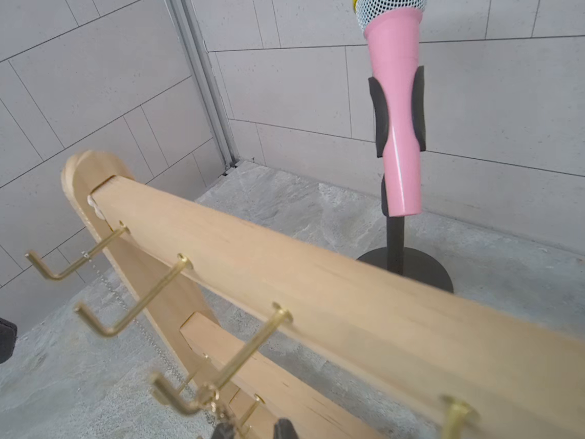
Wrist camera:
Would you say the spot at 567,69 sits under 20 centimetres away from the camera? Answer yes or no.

no

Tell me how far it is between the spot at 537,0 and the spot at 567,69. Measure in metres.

0.063 metres

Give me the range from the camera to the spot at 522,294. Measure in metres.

0.380 metres

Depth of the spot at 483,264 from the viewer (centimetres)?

41.6 centimetres

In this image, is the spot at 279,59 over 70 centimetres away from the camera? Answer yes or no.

no

